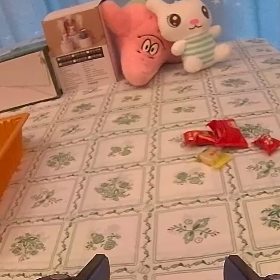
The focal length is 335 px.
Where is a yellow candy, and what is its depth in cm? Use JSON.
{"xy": [214, 158], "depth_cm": 43.0}
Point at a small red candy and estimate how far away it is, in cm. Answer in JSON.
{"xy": [266, 143], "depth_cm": 42.7}
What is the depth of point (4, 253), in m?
0.377
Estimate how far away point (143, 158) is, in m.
0.477
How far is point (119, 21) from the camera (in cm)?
65.4
